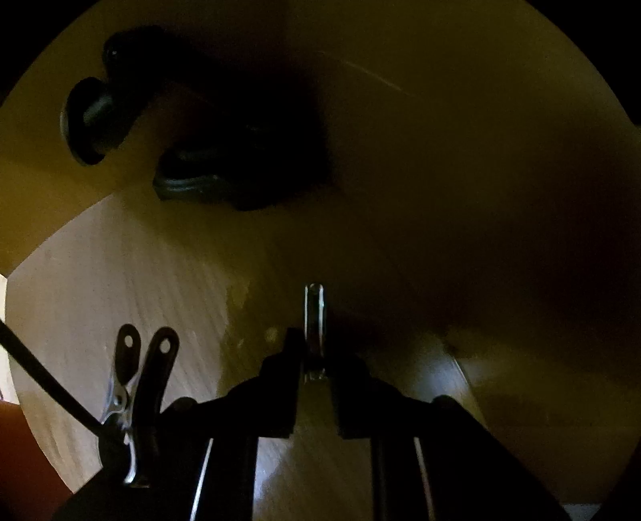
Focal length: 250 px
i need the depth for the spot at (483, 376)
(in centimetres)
10.7 centimetres, roughly.
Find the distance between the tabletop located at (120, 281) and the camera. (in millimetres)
It's about 126 millimetres away.
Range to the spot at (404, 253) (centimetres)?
The camera is 13.5 centimetres from the spot at (404, 253).
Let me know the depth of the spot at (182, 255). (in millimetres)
I'd estimate 136 millimetres.
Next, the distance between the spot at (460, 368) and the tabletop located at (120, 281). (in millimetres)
Somewhere around 223 millimetres.
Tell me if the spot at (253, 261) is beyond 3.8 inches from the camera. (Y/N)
Y
